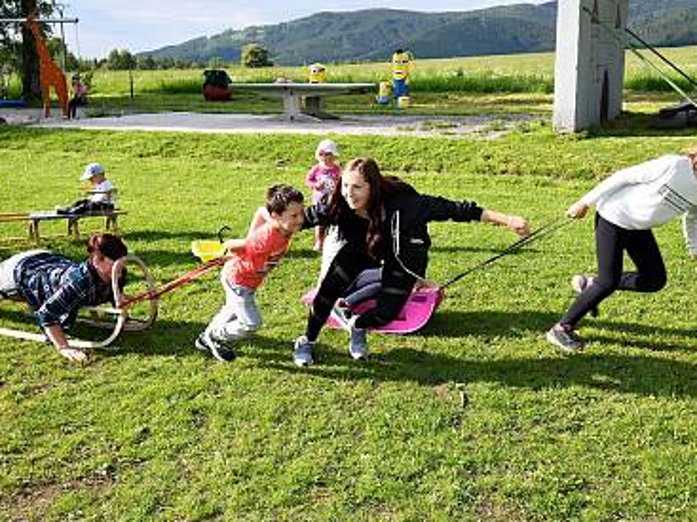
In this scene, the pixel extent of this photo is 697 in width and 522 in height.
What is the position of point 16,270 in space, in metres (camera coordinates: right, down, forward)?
(-2.50, 0.07, 6.49)

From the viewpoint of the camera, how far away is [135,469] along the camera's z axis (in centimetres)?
460

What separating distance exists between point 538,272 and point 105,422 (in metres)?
4.74

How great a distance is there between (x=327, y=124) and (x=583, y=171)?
8.29m

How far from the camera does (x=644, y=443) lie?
4667 mm

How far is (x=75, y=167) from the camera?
54.8 ft

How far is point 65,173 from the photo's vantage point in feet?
52.3

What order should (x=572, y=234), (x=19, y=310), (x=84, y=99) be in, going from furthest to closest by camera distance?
(x=84, y=99), (x=572, y=234), (x=19, y=310)

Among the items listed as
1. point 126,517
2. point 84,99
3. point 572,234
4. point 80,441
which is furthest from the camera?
point 84,99

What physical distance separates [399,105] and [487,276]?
61.0 ft

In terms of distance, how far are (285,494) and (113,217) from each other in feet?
22.4

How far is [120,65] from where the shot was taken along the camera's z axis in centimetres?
6122

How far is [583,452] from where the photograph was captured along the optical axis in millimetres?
4584

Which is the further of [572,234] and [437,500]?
[572,234]

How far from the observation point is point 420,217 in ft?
19.1

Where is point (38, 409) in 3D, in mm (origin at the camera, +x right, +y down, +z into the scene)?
(-1953, 939, 5418)

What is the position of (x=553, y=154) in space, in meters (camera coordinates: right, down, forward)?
(3.80, -1.97, 15.23)

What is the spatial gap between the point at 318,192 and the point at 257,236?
9.76 ft

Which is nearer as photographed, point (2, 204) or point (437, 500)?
point (437, 500)

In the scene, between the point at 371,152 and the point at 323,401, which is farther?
the point at 371,152

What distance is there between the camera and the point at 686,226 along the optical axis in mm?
6041

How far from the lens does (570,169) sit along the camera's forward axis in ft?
47.4

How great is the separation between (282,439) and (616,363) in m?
2.54
